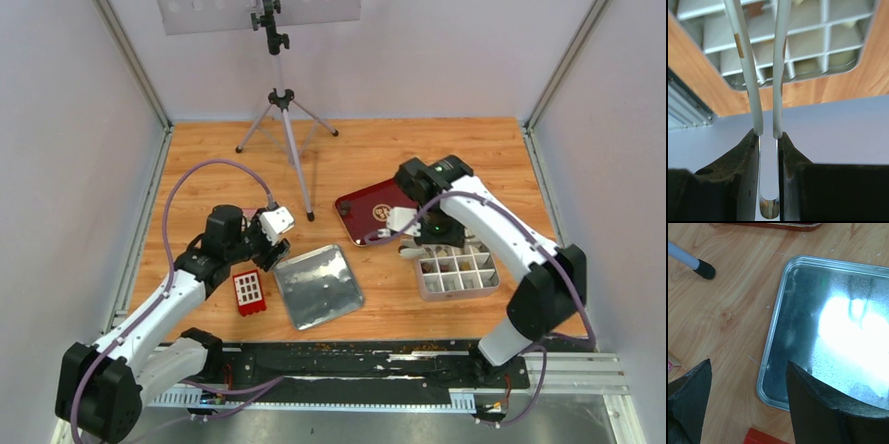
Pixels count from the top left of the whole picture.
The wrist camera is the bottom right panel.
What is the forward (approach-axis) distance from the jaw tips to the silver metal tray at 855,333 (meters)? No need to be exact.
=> 0.08 m in the pointing direction.
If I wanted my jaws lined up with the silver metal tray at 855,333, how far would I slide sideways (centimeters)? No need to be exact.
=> Around 12 cm right.
